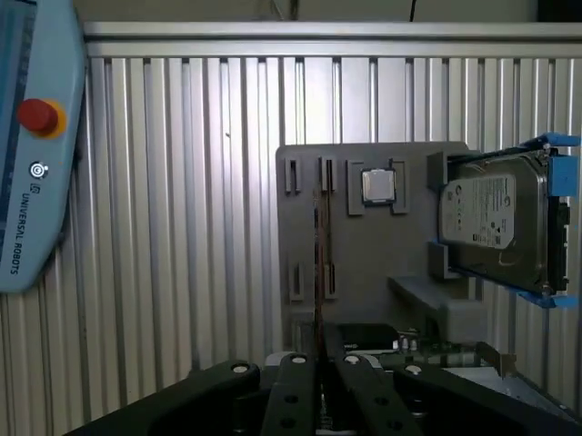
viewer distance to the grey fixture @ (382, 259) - 38 cm.
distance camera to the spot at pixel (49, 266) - 38 cm.
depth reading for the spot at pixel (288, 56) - 38 cm.
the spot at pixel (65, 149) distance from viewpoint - 34 cm.
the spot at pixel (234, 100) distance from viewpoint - 38 cm.
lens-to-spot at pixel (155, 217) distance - 38 cm.
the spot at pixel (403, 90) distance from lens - 38 cm.
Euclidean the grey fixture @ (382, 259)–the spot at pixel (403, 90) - 18 cm.
